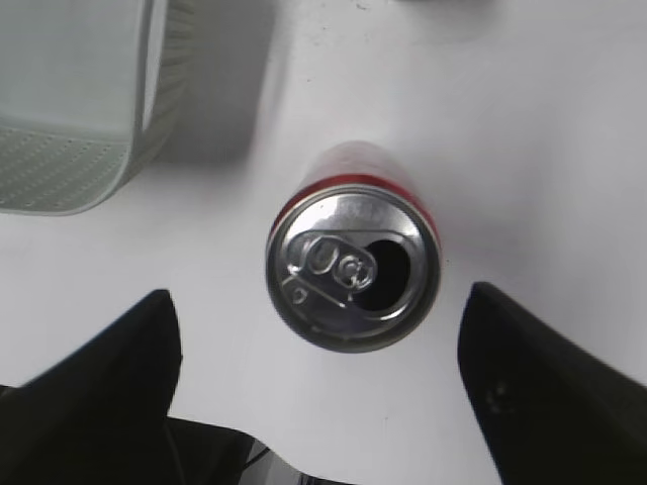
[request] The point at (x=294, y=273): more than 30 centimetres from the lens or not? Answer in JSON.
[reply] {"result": false}
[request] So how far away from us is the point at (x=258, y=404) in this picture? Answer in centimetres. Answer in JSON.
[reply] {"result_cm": 33}
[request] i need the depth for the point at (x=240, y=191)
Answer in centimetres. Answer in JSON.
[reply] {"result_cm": 30}
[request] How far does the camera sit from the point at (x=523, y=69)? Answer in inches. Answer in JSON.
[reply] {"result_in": 11}
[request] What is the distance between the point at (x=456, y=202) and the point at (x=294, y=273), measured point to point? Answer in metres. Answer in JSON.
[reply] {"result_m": 0.16}
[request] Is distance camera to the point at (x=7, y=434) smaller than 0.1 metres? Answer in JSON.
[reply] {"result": true}
